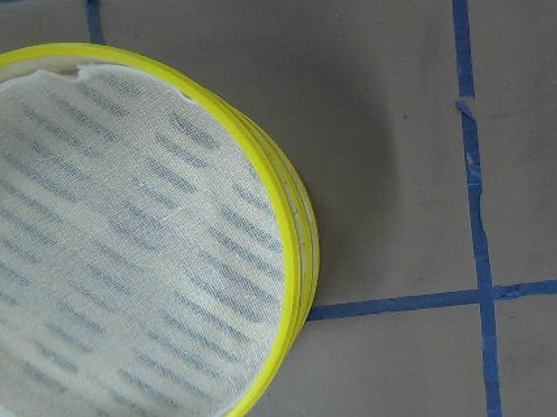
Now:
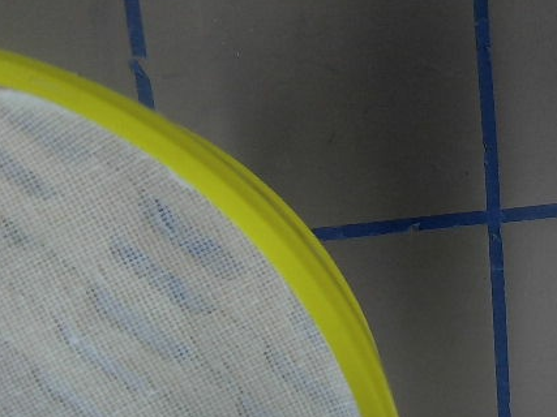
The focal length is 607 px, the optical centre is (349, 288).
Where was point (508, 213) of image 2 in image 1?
out of view
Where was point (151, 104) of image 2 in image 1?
[476, 145]
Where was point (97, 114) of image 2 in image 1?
moved
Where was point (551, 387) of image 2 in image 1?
out of view
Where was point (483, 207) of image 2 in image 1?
out of view
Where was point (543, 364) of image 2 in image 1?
out of view
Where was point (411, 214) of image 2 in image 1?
out of view
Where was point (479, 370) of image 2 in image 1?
out of view
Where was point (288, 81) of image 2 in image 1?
out of view
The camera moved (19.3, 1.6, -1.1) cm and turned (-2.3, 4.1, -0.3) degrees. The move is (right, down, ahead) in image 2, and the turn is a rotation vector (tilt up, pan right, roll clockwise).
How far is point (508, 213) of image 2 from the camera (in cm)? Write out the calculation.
Same point in image 1: out of view, so can't triangulate
Estimated depth ~ 44.2 cm
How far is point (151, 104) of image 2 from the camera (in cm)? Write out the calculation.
Same point in image 1: (476, 145)
Lens distortion: small
With the camera's turn undone = (476, 145) rotated by (2.3, -4.1, 0.3) degrees = (433, 122)
Shift in x = 433 - 151 = 282 px
Pixels from centre = 433 - 349 = 84 px
Depth = (focal length * move right - pixels from centre * move ahead) / shift = (607 * 19.3 - 84 * (-1.1)) / 282 = (11715.1 - (-92.4)) / 282 = 11807.5 / 282 = 41.9 cm
